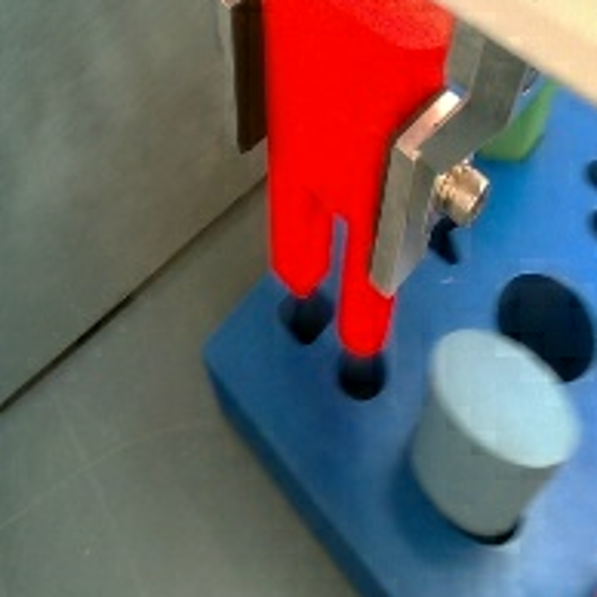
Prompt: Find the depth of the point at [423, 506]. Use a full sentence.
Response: Looking through the camera, the point at [423, 506] is about 18.1 centimetres away.

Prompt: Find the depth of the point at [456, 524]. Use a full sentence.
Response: Looking through the camera, the point at [456, 524] is about 17.8 centimetres away.

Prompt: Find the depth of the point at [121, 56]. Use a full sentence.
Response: Looking through the camera, the point at [121, 56] is about 27.7 centimetres away.

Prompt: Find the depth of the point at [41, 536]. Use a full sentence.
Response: Looking through the camera, the point at [41, 536] is about 23.3 centimetres away.

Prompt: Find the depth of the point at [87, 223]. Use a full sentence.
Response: Looking through the camera, the point at [87, 223] is about 27.5 centimetres away.

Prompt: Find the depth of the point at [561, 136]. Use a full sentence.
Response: Looking through the camera, the point at [561, 136] is about 26.1 centimetres away.

